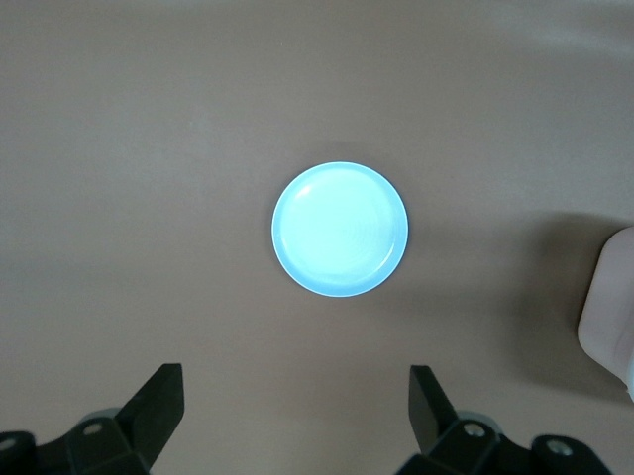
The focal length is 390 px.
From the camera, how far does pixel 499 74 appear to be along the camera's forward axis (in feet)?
1.681

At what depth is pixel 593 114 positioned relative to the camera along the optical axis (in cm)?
51.5

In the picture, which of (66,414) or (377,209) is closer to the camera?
(377,209)

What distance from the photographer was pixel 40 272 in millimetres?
564

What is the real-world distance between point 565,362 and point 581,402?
68mm

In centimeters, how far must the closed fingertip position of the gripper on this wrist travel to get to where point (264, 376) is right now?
43.8

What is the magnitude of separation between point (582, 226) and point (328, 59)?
1.384 ft

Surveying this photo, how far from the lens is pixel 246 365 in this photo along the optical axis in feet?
1.877

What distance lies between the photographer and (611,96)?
511 millimetres

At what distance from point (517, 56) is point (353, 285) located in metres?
0.380

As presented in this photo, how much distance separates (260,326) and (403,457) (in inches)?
11.80

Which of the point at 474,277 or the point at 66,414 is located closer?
the point at 474,277

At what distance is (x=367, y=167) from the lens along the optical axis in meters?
0.514

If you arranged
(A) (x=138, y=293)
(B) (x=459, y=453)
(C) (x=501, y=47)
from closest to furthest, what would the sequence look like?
(B) (x=459, y=453) → (C) (x=501, y=47) → (A) (x=138, y=293)

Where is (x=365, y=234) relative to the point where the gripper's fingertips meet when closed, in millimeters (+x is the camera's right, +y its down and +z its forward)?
(73, -73, 374)

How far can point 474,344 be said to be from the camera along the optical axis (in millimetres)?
559

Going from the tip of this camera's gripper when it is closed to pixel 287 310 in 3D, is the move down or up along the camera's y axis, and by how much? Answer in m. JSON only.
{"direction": "down", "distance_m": 0.038}

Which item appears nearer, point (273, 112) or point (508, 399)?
point (273, 112)

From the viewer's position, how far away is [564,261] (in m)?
0.540

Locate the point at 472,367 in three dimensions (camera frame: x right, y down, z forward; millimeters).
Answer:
(224, 186, 563)

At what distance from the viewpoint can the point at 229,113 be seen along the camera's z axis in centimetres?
52.9

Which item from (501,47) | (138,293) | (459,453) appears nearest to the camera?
(459,453)

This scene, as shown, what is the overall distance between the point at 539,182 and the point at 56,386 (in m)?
0.774

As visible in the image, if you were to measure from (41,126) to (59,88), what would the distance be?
6.0 cm

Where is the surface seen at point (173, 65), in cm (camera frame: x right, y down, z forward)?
(-20.1, -24.2, 52.3)

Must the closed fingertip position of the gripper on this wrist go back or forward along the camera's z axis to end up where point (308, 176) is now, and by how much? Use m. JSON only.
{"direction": "forward", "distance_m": 0.360}

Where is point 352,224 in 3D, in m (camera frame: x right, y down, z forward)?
(0.045, -0.025, 0.537)
